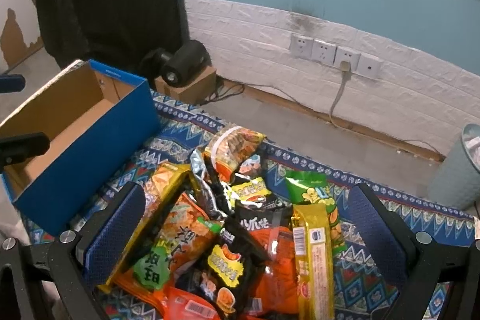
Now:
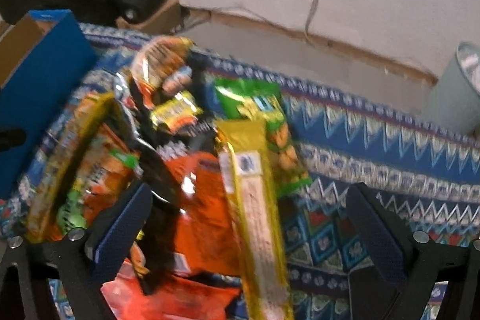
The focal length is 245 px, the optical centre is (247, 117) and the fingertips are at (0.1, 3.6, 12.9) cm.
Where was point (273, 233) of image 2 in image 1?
[329, 281]
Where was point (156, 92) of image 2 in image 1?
[233, 173]
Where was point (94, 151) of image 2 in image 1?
[178, 216]
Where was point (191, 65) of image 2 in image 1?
[259, 154]
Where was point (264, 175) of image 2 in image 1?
[327, 243]
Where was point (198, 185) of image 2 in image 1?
[278, 250]
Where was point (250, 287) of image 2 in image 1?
out of view
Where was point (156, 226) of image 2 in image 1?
[244, 279]
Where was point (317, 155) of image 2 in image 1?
[351, 229]
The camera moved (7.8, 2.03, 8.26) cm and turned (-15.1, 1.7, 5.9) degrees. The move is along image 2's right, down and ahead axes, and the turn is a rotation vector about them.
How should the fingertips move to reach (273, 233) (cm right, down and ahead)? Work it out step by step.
Same point in image 1: (329, 281)
Lens distortion: too large to triangulate
Estimated depth ≈ 17.1 cm
Right of the camera ≈ 2.0 cm
Down from the camera ≈ 8.9 cm
From the fingertips = (right, down, depth) − fingertips = (2.0, 8.9, 17.1) − (0.1, 3.6, 12.9) = (1.9, 5.3, 4.2) cm
Would closing now pinch that exact spot? no
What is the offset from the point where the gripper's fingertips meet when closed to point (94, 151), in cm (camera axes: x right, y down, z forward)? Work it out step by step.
Same point in image 1: (178, 216)
Lens distortion: too large to triangulate
Estimated depth ≈ 22.7 cm
Right of the camera ≈ -16.7 cm
Down from the camera ≈ 3.8 cm
From the fingertips = (right, down, depth) − fingertips = (-16.7, 3.8, 22.7) − (0.1, 3.6, 12.9) = (-16.8, 0.2, 9.8) cm
Would closing now pinch that exact spot? no
